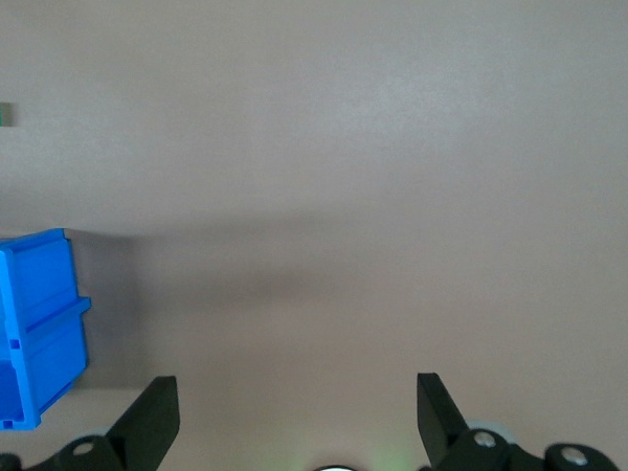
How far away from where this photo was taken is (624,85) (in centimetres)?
55.0

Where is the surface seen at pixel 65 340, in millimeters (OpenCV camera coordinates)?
(-381, 162, 628)

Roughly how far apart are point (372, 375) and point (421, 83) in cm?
46.2

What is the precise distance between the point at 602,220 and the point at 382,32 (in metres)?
0.43

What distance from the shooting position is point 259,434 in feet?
2.31

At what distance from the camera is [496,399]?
2.166 ft

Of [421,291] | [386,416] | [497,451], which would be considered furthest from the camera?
[386,416]

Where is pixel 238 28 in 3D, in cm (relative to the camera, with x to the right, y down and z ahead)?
(-10.7, -29.3, 57.1)

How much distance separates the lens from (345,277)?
0.64 m

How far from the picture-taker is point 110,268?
2.162ft

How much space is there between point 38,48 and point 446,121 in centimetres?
60.4

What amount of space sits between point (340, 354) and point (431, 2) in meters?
0.54

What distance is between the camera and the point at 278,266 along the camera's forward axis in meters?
0.64

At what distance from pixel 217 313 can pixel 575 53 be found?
0.65 metres

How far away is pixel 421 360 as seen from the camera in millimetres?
655

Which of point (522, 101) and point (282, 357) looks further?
point (282, 357)

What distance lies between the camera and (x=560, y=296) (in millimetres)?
618

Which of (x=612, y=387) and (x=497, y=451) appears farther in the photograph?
(x=612, y=387)

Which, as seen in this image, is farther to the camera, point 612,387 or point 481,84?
point 612,387

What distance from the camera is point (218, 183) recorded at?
619 millimetres

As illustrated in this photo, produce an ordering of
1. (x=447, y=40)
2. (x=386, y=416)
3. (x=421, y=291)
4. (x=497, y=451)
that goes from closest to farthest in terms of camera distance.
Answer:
(x=497, y=451) → (x=447, y=40) → (x=421, y=291) → (x=386, y=416)

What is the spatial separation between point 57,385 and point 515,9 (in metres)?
0.85

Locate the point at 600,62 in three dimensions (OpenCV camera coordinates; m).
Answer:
(0.399, -0.242, 0.547)
